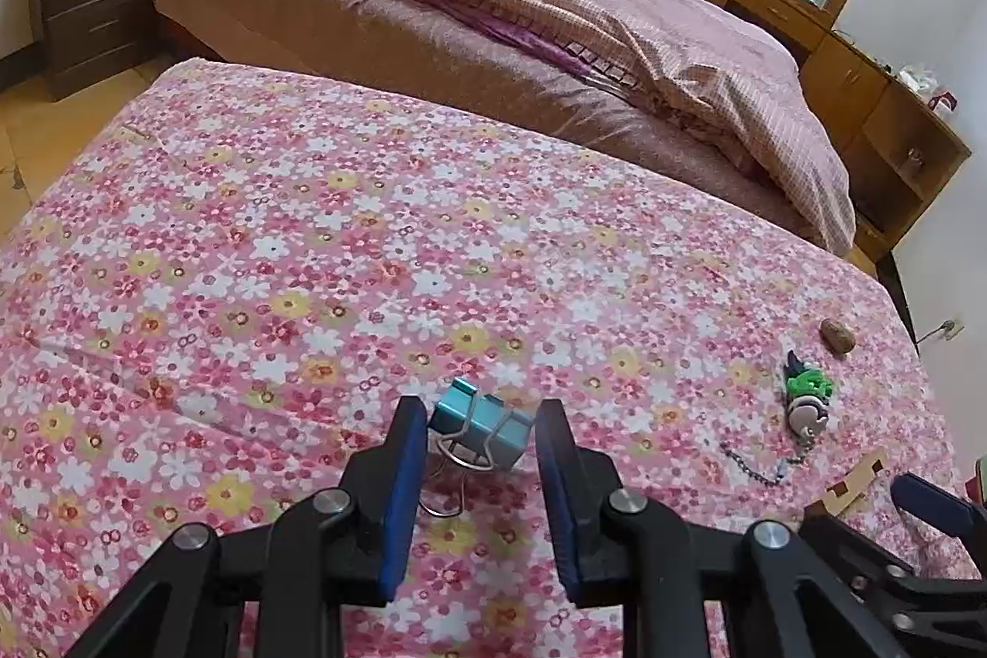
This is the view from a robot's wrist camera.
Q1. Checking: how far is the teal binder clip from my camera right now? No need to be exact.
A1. 12 cm

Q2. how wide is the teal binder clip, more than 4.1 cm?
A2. no

